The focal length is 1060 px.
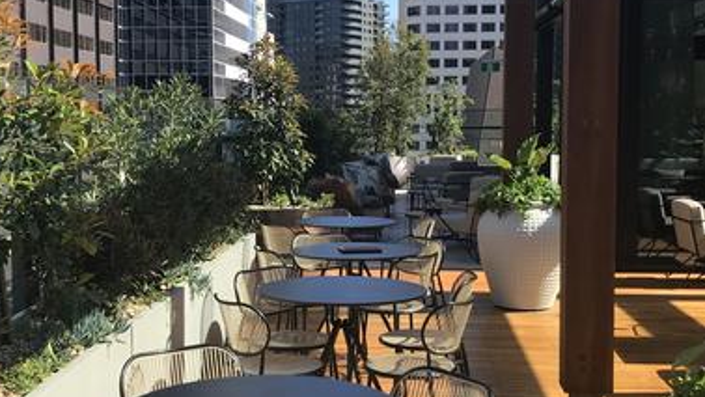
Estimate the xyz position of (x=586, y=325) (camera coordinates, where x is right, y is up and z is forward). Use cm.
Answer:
(126, -68, 570)

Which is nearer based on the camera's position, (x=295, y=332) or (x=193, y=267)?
(x=295, y=332)

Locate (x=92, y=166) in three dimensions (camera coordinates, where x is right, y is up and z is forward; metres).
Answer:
(-1.46, 0.18, 5.95)

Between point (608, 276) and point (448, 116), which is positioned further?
point (448, 116)

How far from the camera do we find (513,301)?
8.95m

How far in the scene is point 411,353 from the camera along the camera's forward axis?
19.5 feet

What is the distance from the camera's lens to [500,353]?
24.4 ft

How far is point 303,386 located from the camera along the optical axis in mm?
3701

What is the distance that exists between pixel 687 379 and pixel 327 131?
43.9ft

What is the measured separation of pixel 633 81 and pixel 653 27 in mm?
607

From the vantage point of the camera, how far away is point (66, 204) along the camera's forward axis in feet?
16.8

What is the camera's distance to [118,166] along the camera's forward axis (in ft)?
25.8

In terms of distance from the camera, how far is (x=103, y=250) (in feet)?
20.4

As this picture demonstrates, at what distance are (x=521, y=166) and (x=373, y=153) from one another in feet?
46.2

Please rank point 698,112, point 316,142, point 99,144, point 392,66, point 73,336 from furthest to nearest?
point 392,66
point 316,142
point 698,112
point 99,144
point 73,336

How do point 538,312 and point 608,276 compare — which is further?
point 538,312

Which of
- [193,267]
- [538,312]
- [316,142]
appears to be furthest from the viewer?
[316,142]

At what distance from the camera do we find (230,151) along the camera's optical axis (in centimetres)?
1188

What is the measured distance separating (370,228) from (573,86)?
3962 millimetres

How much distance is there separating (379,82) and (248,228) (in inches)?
666

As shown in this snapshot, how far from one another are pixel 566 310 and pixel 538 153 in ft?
11.2

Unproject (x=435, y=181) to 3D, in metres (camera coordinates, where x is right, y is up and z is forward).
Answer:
(1.51, 0.30, 19.39)

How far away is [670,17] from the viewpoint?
36.1ft
